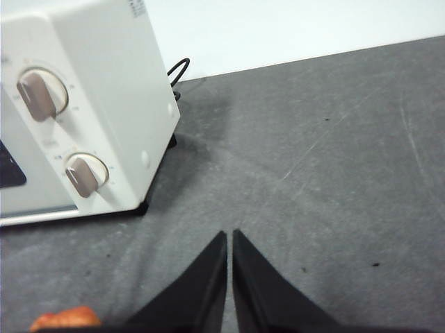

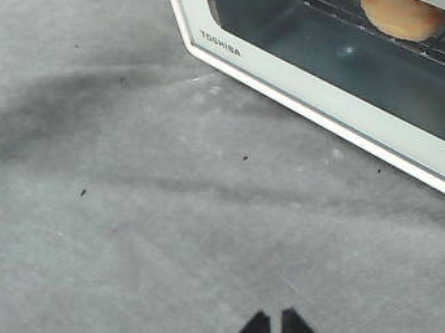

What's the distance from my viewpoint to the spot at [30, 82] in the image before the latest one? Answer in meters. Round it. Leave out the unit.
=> 0.23
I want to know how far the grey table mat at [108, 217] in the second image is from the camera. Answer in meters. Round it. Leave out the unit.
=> 0.44
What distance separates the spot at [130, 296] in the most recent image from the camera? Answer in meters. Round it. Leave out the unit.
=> 0.40
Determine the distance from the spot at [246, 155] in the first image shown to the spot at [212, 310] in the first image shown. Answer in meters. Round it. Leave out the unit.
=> 0.33
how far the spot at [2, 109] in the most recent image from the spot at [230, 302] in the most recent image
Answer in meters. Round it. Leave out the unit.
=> 0.29
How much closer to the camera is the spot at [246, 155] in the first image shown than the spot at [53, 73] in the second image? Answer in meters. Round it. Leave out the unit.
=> 0.16
